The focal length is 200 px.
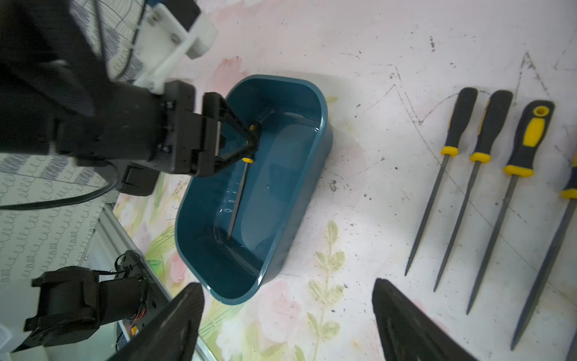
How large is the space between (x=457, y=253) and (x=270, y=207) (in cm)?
20.8

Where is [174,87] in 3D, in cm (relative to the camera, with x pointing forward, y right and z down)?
(15.0, -8.2, -6.1)

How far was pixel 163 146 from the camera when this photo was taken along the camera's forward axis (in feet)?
0.530

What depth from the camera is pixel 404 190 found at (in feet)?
0.700

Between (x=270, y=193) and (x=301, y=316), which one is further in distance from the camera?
(x=270, y=193)

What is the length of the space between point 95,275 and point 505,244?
20.78 inches

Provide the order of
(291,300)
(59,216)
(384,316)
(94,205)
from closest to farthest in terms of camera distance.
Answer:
(384,316), (291,300), (59,216), (94,205)

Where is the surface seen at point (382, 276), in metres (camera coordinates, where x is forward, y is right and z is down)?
(0.206, 0.099, 0.095)

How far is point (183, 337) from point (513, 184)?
0.255 m

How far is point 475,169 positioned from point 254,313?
0.289 m

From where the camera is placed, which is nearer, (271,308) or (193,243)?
(271,308)

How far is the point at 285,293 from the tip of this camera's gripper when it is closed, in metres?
0.179

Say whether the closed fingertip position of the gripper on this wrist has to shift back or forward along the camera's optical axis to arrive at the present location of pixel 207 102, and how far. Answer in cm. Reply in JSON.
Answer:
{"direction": "forward", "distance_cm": 7.8}

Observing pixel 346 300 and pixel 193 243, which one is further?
pixel 193 243

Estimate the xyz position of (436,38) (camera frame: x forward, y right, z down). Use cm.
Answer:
(23.0, 17.2, -14.6)

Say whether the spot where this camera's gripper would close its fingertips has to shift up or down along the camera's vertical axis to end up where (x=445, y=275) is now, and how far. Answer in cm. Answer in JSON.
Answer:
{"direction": "down", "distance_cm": 3.3}

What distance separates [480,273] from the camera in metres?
0.171

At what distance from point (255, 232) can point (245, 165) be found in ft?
0.332

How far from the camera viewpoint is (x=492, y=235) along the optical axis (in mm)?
172

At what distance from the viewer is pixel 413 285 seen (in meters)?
0.193

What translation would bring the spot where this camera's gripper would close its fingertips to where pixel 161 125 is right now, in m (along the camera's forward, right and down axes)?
(0.064, -0.098, -0.088)

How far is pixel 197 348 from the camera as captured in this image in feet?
0.982

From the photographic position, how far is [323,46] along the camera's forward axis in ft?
1.005

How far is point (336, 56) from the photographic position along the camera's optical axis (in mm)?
291

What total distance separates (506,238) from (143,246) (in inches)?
22.01

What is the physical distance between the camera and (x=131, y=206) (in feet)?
1.608

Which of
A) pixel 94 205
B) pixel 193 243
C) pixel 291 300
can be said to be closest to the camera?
pixel 291 300
